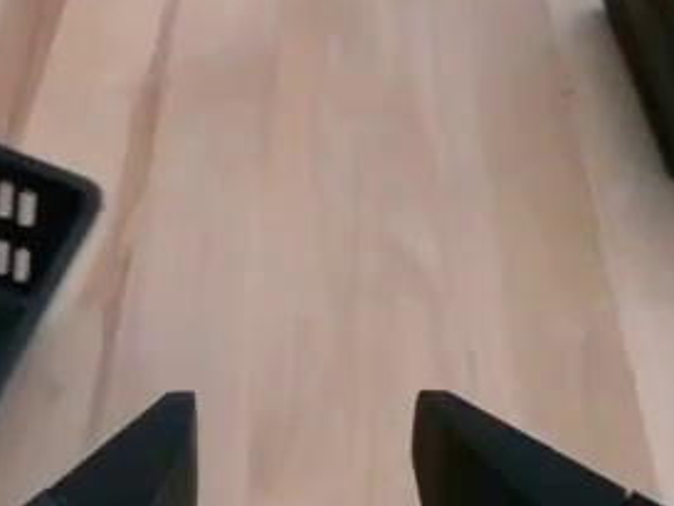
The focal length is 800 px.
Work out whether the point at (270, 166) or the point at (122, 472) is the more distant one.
point at (270, 166)
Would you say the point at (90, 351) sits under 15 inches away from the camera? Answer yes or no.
Yes.
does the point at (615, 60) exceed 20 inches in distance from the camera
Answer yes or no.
No.
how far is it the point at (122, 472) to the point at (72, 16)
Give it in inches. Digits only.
11.2
